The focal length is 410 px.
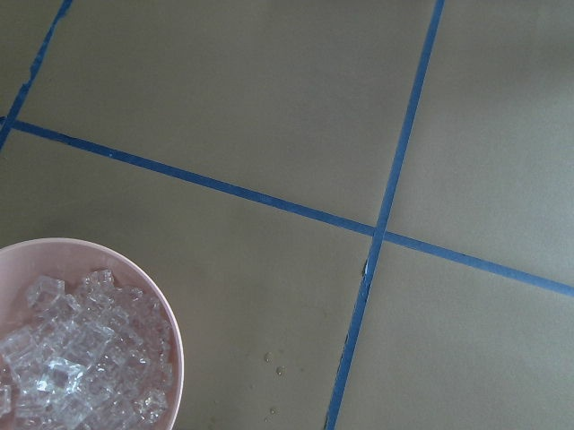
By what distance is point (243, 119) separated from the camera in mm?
444

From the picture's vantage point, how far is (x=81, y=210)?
0.417 m

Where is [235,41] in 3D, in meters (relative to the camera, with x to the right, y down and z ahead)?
(-0.059, -0.192, 0.462)

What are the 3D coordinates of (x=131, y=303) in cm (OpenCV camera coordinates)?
(-13.8, 7.9, 36.4)

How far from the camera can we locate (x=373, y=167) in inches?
17.33

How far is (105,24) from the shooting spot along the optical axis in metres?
0.459

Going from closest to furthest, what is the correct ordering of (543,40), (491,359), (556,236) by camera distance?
(491,359)
(556,236)
(543,40)

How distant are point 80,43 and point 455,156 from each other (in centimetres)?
42.6

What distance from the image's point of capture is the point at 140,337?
0.360 metres

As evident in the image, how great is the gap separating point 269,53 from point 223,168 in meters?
0.142

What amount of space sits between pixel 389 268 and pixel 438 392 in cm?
12.6

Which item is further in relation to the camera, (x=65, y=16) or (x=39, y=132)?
(x=65, y=16)

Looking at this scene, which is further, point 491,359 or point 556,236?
point 556,236

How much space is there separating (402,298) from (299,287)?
10.4 cm

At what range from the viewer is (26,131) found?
0.430 meters

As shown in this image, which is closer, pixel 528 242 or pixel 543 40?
pixel 528 242

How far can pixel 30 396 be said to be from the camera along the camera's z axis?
33.1 cm

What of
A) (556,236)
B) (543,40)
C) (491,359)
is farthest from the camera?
(543,40)

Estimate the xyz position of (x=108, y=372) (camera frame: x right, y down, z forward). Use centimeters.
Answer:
(-14.9, 13.2, 34.5)

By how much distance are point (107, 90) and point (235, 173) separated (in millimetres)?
166

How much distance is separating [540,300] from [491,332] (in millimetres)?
62

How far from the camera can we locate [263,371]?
39.5 cm

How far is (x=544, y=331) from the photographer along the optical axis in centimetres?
41.5
